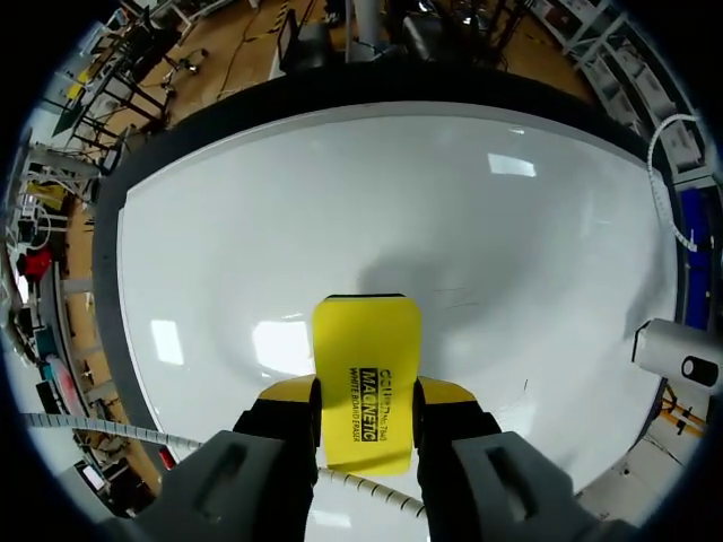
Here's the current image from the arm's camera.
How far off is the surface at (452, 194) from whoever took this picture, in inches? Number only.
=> 6.1
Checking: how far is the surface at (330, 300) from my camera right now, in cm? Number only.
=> 9.7
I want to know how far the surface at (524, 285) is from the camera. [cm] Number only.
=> 15.5
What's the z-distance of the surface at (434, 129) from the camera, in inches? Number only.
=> 6.0
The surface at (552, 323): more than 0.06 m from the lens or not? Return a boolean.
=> true
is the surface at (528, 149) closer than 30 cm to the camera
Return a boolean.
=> true
